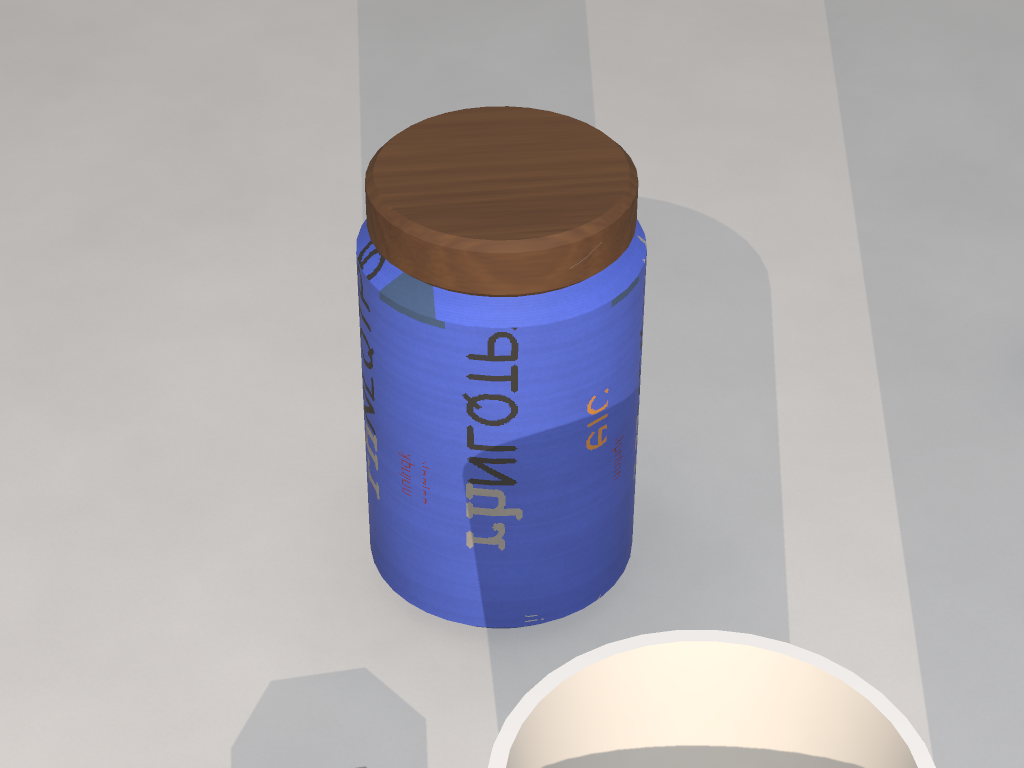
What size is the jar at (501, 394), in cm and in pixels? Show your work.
True size ≈ 12.7 cm
Endpoints: (501, 106), (501, 627)
Size in pixels = 627 - 106 = 521 px
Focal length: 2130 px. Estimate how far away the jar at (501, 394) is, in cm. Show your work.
Distance = focal length * true size / size in pixels = 2130 * 12.7 / 521 = 51.9 cm
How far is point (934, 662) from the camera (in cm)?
52.5
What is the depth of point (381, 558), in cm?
53.6
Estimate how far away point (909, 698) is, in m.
0.516
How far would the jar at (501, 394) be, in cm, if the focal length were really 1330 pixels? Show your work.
Distance = focal length * true size / size in pixels = 1330 * 12.7 / 521 = 32.4 cm
